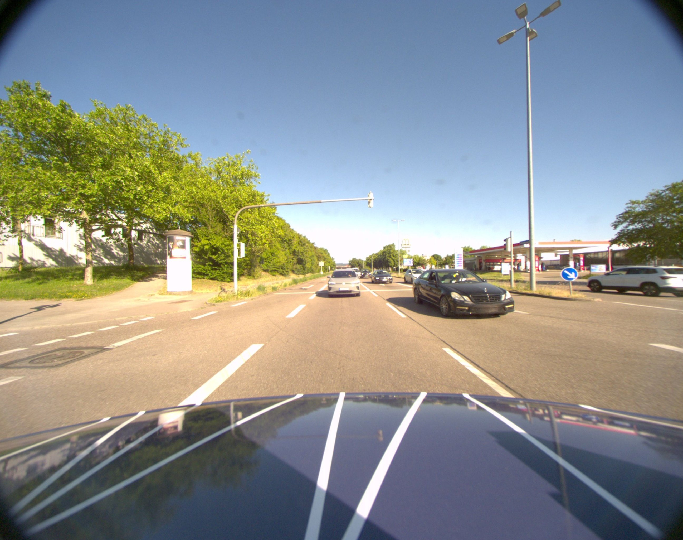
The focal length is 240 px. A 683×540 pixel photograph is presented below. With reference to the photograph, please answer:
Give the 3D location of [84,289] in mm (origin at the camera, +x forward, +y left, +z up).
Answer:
(15732, 16918, -1110)

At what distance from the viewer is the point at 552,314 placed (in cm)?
801

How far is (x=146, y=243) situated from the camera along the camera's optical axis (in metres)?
42.1

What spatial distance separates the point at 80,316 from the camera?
31.3ft

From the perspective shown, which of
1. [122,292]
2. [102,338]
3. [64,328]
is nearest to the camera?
[102,338]

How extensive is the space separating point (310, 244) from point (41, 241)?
50.0m

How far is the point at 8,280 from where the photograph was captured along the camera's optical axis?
1778 centimetres

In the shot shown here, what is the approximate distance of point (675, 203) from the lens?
1993 centimetres

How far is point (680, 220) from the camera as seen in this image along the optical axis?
1740cm

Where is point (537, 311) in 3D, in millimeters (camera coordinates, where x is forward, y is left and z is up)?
(8602, -6979, -1386)

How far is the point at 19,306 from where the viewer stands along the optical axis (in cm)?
1178

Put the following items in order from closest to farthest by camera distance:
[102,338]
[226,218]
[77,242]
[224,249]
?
[102,338] → [224,249] → [226,218] → [77,242]

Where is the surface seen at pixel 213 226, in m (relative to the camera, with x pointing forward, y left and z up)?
(22.38, 12.10, 4.34)

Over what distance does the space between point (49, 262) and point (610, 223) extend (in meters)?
60.0

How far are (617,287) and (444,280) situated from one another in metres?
11.9

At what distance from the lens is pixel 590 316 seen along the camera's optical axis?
24.7 ft

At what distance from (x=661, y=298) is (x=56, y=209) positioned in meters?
33.6

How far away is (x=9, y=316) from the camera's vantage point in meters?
9.57

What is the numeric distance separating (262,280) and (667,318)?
30.5m

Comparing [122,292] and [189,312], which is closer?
[189,312]

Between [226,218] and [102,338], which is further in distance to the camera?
[226,218]

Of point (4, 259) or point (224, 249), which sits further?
point (4, 259)

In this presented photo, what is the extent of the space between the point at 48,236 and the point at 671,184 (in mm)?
61413
